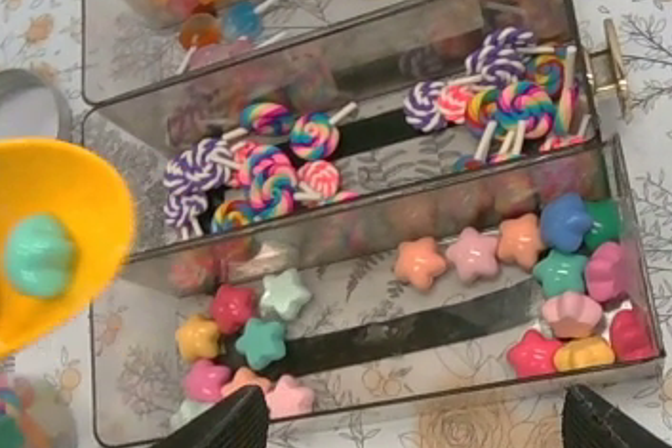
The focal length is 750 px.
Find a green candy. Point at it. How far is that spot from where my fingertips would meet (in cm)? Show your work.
Where the fingertips would meet: pixel (412, 400), depth: about 14.9 cm
Green candy: pixel (40, 254), depth: about 19.8 cm
Forward = object depth - fingertip depth = 19.8 - 14.9 = 4.9 cm
Right of the fingertips: about -10.0 cm
Down from the fingertips: about -3.2 cm
Total distance = sqrt(forward^2 + right^2 + down^2) = sqrt(4.9^2 + (-10.0)^2 + (-3.2)^2) = 11.6 cm
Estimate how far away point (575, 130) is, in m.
0.313
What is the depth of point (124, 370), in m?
0.380
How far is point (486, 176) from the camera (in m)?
0.280
